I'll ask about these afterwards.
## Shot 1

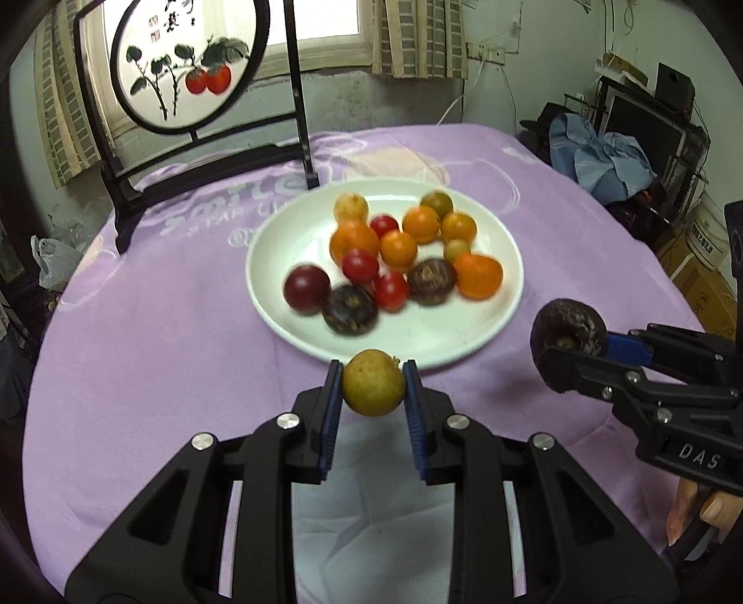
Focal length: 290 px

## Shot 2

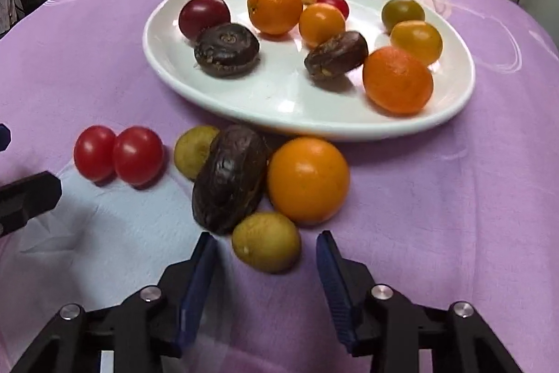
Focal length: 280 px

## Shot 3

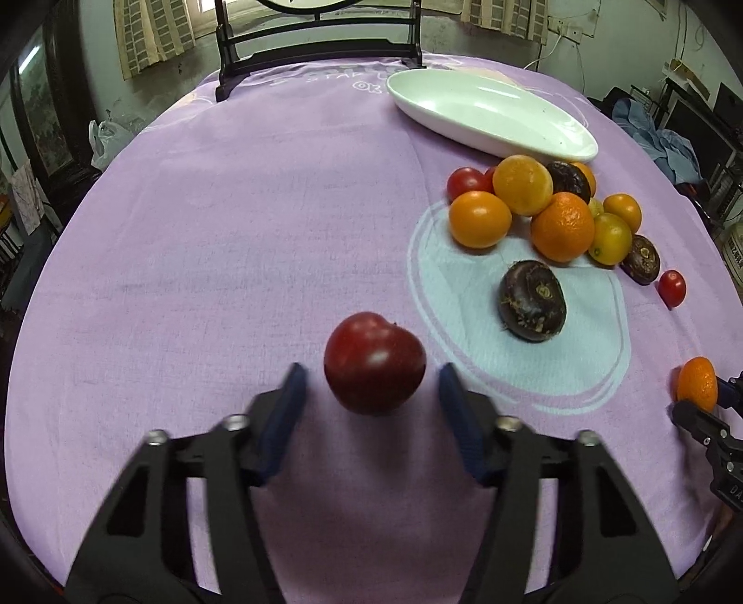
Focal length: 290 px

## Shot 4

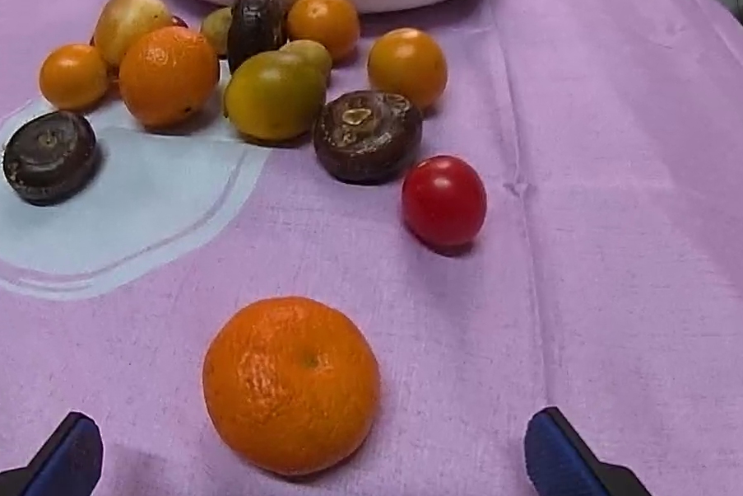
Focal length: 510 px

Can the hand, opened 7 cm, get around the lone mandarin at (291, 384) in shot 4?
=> yes
